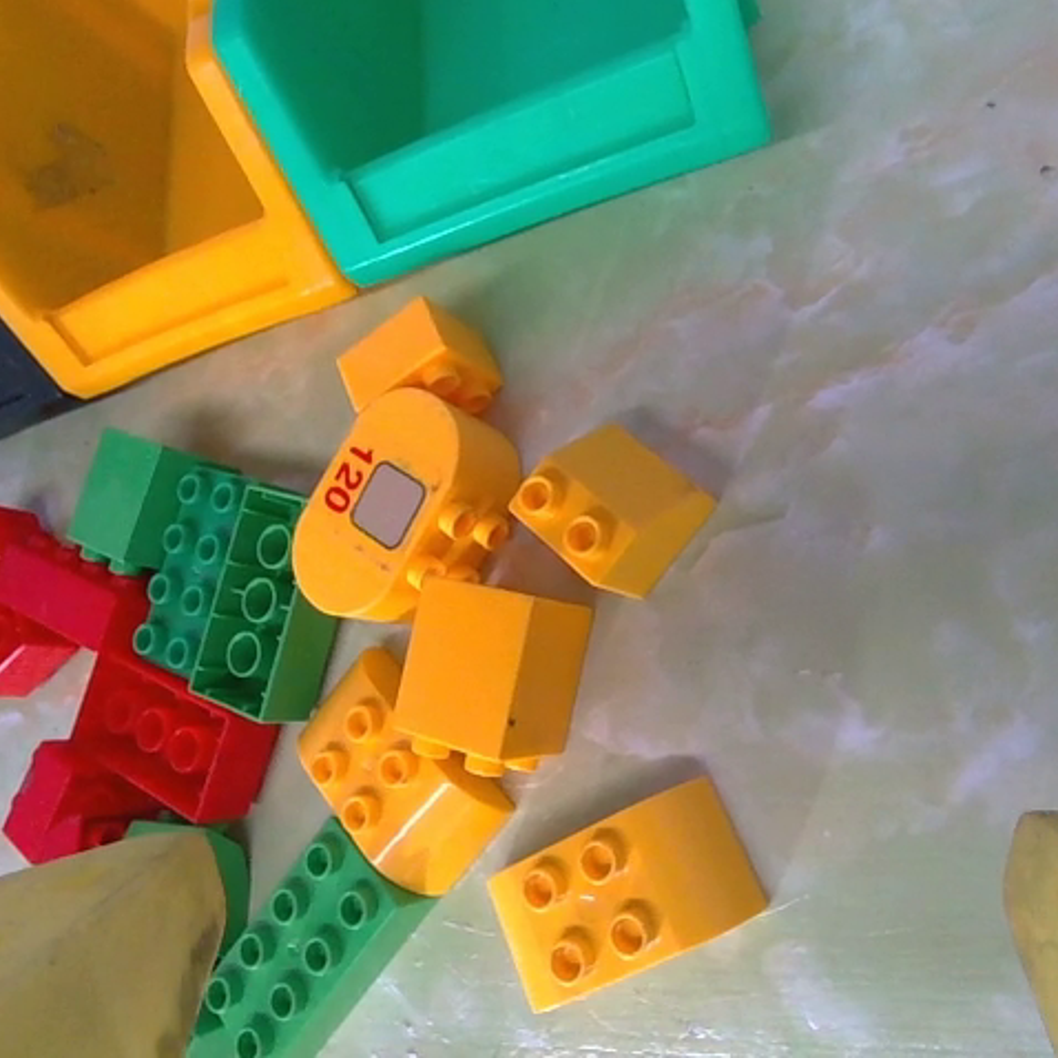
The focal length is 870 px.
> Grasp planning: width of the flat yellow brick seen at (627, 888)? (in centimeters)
3.1 centimeters
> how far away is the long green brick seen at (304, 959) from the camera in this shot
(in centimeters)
21.5 centimeters
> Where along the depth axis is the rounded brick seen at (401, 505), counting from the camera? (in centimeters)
21.9 centimeters
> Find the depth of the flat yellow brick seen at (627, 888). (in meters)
0.187 meters
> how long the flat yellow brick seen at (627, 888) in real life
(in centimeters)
5.9 centimeters
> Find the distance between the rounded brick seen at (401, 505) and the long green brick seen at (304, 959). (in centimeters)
11.7 centimeters
